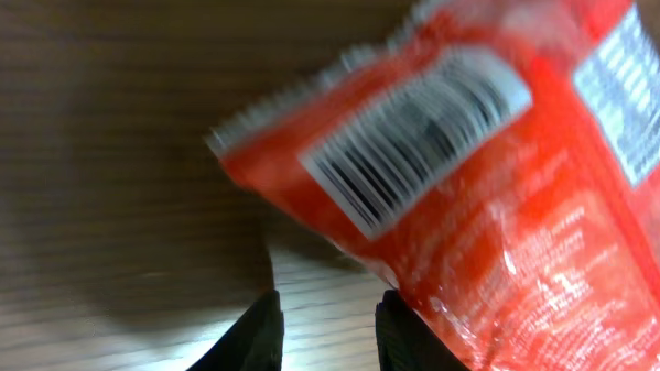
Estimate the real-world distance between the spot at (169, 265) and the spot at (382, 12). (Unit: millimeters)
Roughly 85 millimeters

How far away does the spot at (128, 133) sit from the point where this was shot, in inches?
Roughly 3.2 inches

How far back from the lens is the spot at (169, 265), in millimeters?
Roughly 91 millimeters

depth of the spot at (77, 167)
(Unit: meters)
Roughly 0.080 meters

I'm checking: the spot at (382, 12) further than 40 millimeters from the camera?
Yes

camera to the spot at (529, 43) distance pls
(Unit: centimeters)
Roughly 7.7 centimeters

